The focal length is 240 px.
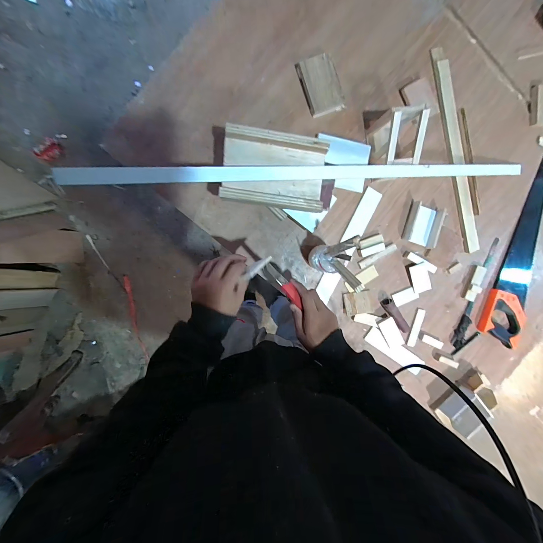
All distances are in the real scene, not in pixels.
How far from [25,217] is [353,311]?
4.344 ft

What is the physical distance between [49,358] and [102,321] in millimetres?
352

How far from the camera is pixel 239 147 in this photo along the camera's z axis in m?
0.46

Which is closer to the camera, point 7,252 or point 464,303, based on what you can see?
point 464,303

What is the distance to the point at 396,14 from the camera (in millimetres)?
587

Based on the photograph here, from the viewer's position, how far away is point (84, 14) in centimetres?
114.1

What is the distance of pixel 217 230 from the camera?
1.866 feet

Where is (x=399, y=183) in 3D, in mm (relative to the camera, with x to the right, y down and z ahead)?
(317, -219, 602)

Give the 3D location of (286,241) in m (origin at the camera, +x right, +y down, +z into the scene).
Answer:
(0.038, -0.073, 0.597)

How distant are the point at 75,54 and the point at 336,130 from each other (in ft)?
4.46

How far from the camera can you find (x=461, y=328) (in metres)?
0.66

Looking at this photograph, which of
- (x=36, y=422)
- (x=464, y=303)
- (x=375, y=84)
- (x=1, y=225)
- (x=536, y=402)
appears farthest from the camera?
(x=536, y=402)

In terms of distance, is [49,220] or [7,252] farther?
[49,220]

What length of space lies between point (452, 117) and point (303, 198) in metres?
0.47

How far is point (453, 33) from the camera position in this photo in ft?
2.01

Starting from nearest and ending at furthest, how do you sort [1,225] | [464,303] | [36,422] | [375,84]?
[375,84] < [464,303] < [1,225] < [36,422]

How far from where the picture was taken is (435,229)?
24.64 inches

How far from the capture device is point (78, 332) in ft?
4.03

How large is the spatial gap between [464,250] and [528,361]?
5.310 feet

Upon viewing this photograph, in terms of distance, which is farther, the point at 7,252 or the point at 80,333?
the point at 80,333

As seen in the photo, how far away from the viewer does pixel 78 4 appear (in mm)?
1134

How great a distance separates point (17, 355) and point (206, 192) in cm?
139.6

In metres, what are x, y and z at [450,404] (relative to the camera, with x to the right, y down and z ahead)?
(0.487, 0.363, 0.661)
